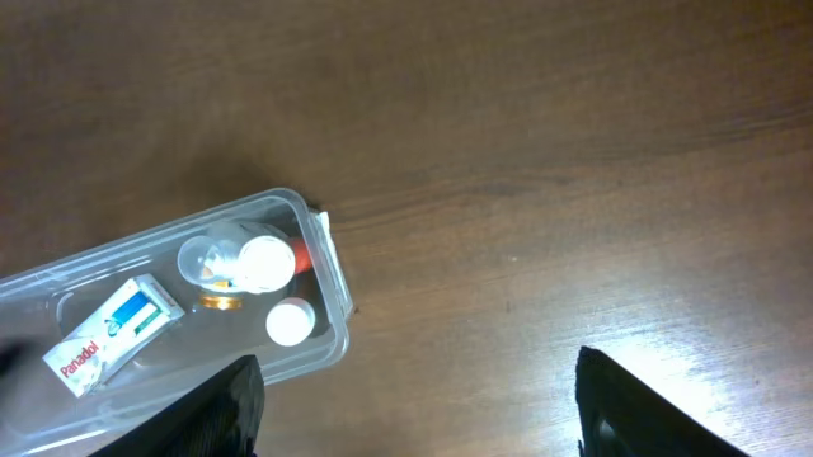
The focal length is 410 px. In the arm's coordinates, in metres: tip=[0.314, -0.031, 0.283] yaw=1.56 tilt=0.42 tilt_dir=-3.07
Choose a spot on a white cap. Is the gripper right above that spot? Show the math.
White cap: pixel (292, 316)
Going straight down, the gripper lands at: (416, 260)
Gap right in the picture ≈ -0.081 m
Gap up in the picture ≈ -0.028 m
Picture right, in the arm's axes = (cos(yaw), sin(yaw)) = (cos(1.56), sin(1.56)) = (0.011, 1.000)
Picture up, in the arm's axes = (-sin(yaw), cos(yaw)) = (-1.000, 0.011)
Move = gap right × picture right + gap up × picture up = -0.081 × (0.011, 1.000) + (-0.028) × (-1.000, 0.011) = (0.027, -0.081) m
New position = tip + move = (0.314, -0.031) + (0.027, -0.081) = (0.341, -0.112) m
Distance to move = √(0.027² + (-0.081)²) = 0.085 m
Lined up (within 0.02 m)? 0.085 ≥ 0.02, so no
